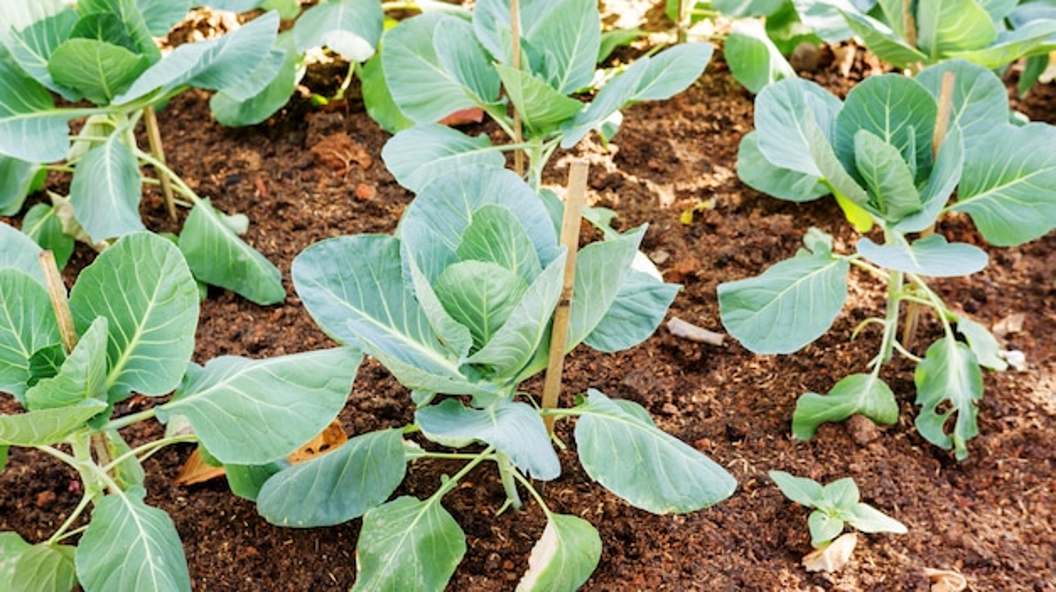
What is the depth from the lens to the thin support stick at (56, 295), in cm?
177.1
